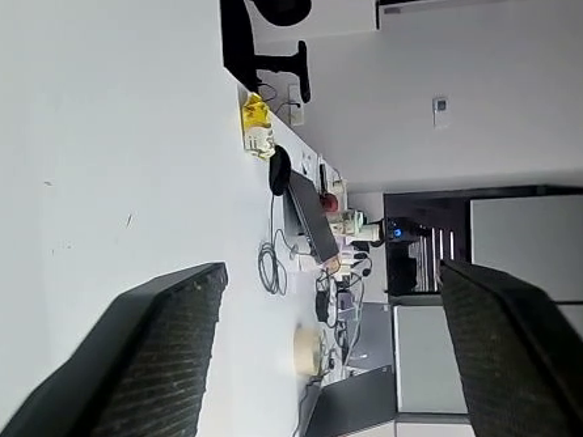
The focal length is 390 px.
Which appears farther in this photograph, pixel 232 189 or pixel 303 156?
pixel 303 156

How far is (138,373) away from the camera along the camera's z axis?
6.1cm

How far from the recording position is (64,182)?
294mm

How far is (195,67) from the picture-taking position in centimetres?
50.6

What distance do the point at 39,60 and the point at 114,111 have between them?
74 mm

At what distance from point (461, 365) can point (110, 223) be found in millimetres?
313

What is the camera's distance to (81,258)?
0.30 metres

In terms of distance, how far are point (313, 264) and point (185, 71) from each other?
609mm

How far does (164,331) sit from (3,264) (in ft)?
0.74

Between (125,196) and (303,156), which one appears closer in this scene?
(125,196)

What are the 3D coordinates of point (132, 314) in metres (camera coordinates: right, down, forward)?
(-0.027, 0.016, 0.069)

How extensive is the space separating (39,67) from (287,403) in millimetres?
754

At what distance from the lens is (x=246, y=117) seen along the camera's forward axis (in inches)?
25.13

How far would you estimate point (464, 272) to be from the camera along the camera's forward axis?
0.08 metres

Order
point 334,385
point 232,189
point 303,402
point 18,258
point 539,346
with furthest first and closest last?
point 334,385 → point 303,402 → point 232,189 → point 18,258 → point 539,346

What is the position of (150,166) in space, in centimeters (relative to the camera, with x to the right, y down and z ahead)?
(-13.5, -4.9, 39.7)

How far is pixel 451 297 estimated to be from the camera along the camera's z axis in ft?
0.29

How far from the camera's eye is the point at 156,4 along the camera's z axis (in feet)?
1.39

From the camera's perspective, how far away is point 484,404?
0.07 metres

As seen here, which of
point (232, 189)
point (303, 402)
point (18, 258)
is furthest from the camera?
point (303, 402)

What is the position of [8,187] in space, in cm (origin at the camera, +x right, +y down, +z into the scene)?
(-16.7, -1.8, 25.2)

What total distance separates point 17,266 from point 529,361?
0.28 metres
